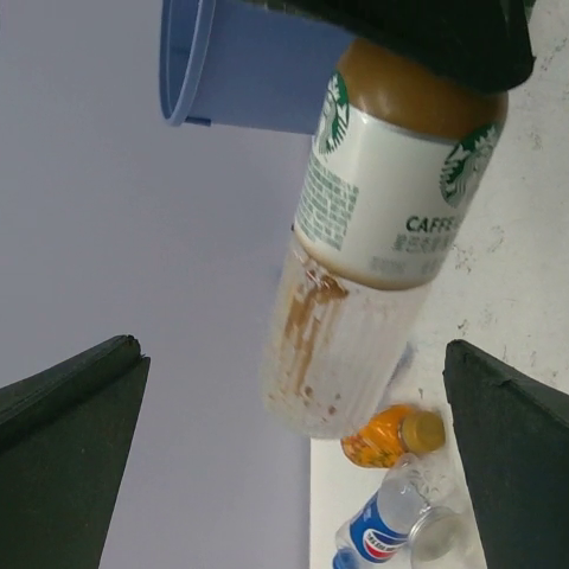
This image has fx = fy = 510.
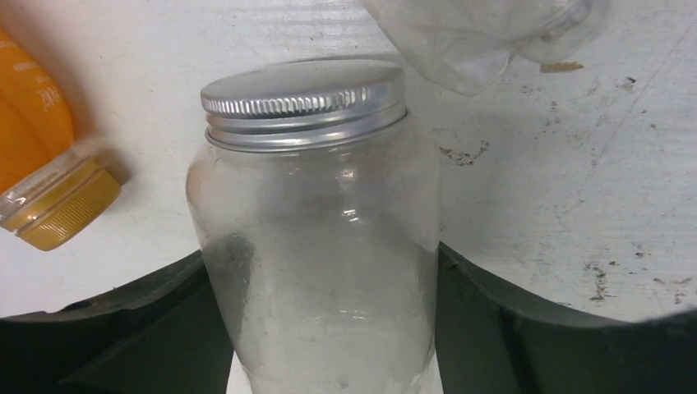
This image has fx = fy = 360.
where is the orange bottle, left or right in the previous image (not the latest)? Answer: right
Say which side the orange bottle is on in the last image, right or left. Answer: left
